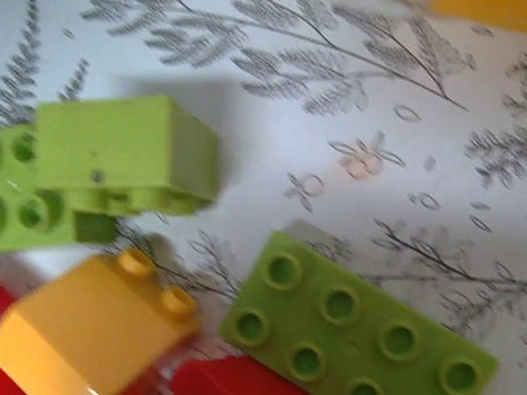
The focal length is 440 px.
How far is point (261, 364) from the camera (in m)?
0.110
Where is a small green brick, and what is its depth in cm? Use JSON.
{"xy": [126, 155], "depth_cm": 9.3}
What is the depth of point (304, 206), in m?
0.119
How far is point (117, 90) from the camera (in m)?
0.127
